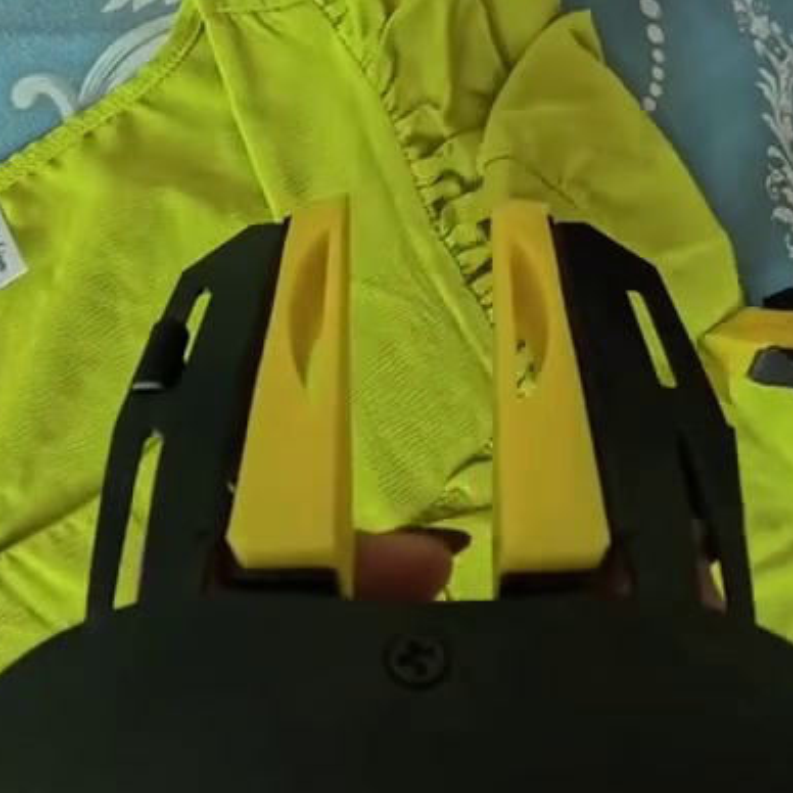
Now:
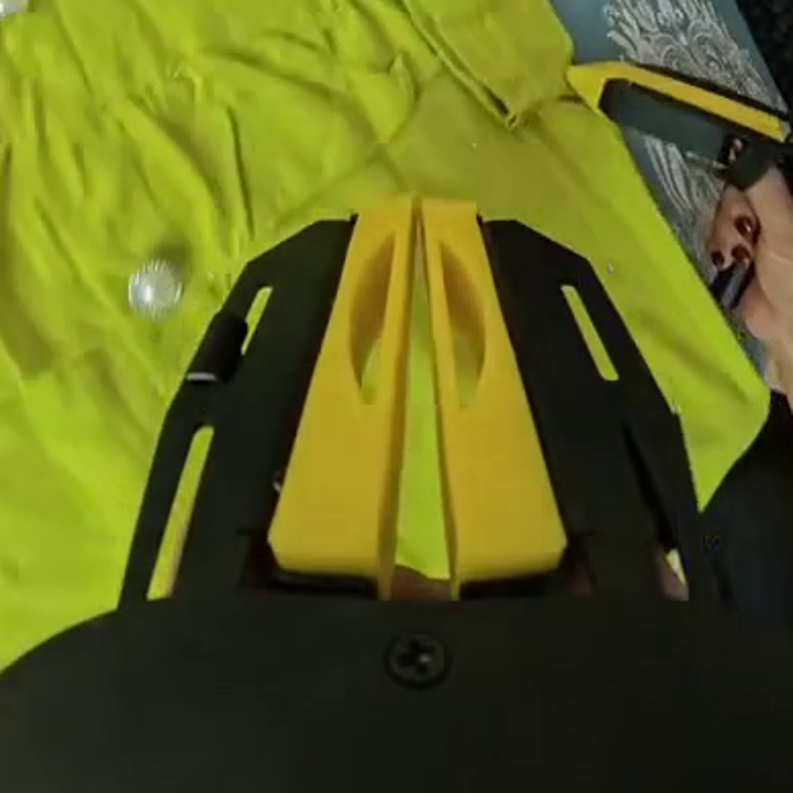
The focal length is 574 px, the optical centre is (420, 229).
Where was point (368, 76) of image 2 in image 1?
hidden
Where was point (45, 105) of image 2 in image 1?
hidden
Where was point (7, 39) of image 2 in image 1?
hidden
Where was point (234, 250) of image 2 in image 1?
hidden
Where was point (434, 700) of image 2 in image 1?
on the gripper
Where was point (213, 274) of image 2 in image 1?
hidden
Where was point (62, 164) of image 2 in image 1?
hidden
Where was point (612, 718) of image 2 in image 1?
on the gripper
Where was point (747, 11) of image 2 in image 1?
out of view
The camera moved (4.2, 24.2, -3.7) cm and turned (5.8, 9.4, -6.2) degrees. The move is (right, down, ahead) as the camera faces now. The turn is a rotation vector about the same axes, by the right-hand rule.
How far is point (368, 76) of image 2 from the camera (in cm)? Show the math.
In image 1: hidden, so can't triangulate
Depth by eye ~ 31.3 cm
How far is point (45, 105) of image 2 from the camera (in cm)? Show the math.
In image 1: hidden, so can't triangulate
Depth by eye ~ 21.6 cm
